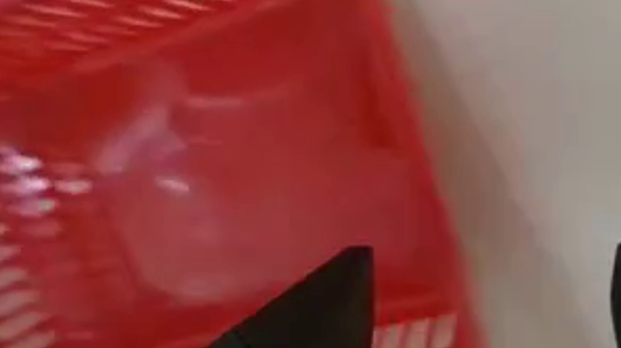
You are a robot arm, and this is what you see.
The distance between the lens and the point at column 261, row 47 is nineteen centimetres.
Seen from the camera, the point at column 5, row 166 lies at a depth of twenty-three centimetres.
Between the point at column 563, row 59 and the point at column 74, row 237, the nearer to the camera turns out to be the point at column 563, row 59.
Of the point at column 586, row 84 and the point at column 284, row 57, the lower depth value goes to the point at column 586, row 84.
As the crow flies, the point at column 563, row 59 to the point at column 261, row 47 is eight centimetres.
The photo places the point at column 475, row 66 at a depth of seventeen centimetres.
